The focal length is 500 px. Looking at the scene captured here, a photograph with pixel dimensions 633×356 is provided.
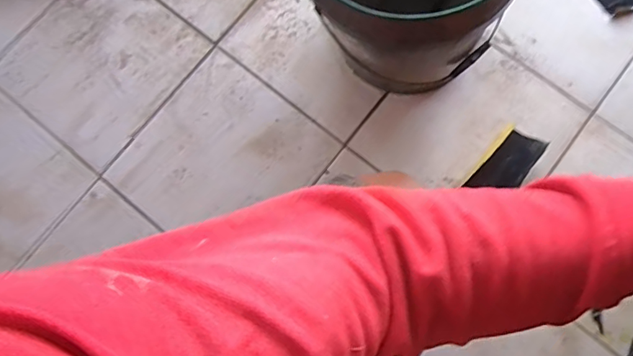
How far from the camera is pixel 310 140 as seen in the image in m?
0.866

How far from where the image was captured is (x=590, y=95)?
79.6cm

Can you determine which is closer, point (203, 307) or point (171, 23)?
point (203, 307)

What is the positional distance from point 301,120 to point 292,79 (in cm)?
8.0

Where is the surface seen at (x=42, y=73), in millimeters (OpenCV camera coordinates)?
(-490, -192, 964)

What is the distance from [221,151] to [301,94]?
170 mm

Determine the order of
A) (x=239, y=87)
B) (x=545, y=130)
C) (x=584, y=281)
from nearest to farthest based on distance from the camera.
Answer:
(x=584, y=281), (x=545, y=130), (x=239, y=87)

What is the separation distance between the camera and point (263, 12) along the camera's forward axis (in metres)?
0.921

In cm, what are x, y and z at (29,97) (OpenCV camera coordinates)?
(-51.3, -14.9, 97.0)

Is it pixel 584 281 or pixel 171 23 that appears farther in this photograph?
pixel 171 23

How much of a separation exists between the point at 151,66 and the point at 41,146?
0.236 meters

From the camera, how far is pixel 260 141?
879 mm

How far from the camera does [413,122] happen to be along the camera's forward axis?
84.8 cm

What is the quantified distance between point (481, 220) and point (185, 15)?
795 millimetres

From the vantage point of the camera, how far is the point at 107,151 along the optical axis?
0.928 meters

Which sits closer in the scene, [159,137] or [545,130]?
[545,130]

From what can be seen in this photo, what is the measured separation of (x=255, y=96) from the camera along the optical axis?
894mm

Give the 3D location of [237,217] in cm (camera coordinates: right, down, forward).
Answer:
(-4.7, 2.3, 31.8)

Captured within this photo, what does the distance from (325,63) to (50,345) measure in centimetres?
75.5

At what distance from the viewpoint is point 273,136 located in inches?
34.51

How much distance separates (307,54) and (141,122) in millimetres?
320

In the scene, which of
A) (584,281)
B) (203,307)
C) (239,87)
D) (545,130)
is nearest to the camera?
(203,307)

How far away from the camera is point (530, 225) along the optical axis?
295mm
